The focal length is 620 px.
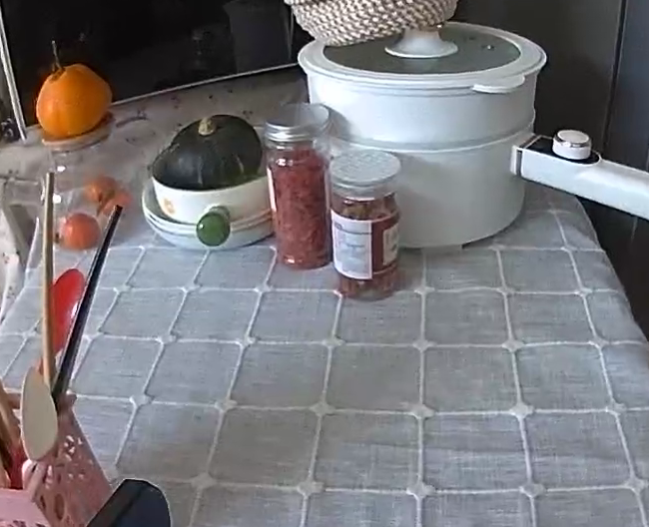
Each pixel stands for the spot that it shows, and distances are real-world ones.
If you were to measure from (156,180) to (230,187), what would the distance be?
0.261ft

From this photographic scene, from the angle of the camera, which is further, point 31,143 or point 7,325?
point 31,143

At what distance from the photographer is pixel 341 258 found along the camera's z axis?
522mm

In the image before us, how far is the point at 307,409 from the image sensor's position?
440mm

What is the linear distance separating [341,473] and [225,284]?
0.244 meters

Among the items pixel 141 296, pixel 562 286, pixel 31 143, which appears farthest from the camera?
pixel 31 143

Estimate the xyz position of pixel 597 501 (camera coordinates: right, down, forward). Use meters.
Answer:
(0.170, 0.151, 0.341)

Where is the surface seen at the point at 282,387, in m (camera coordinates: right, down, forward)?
(-0.033, 0.093, 0.460)

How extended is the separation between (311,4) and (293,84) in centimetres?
22.7

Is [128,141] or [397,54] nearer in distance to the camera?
[397,54]

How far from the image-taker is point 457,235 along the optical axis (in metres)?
0.570

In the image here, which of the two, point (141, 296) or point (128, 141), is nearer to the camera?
point (141, 296)

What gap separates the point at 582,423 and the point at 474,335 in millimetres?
121

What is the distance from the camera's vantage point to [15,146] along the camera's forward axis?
704mm

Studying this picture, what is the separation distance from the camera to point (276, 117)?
523mm

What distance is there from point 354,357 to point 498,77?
25.9 centimetres

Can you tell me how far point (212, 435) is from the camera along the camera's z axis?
42.6 centimetres

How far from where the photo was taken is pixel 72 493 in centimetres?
31.7

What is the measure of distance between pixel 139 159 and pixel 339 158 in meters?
0.292

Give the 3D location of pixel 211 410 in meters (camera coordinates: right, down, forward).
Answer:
(-0.087, 0.108, 0.446)

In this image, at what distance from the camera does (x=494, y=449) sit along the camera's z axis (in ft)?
1.279

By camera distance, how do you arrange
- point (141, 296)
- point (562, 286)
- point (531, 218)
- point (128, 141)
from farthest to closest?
point (128, 141)
point (531, 218)
point (141, 296)
point (562, 286)

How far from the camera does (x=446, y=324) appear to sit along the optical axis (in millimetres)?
501
